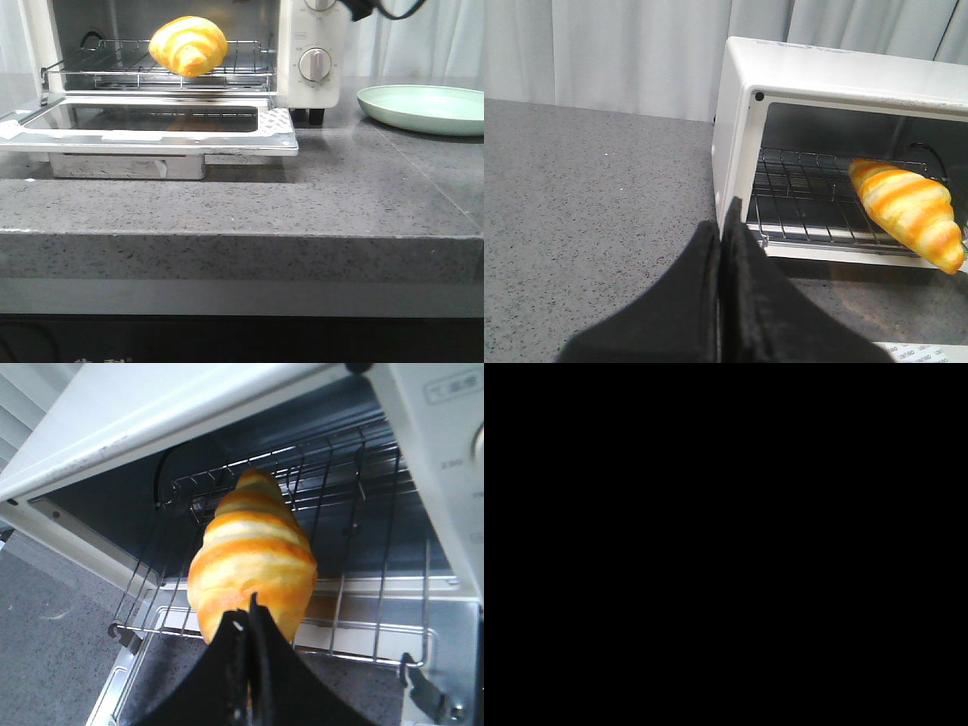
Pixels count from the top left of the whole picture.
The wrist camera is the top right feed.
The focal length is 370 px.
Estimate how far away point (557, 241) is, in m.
0.400
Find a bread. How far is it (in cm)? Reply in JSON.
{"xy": [907, 211], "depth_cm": 34.9}
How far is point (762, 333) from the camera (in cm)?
6.2
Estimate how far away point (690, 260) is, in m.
0.093
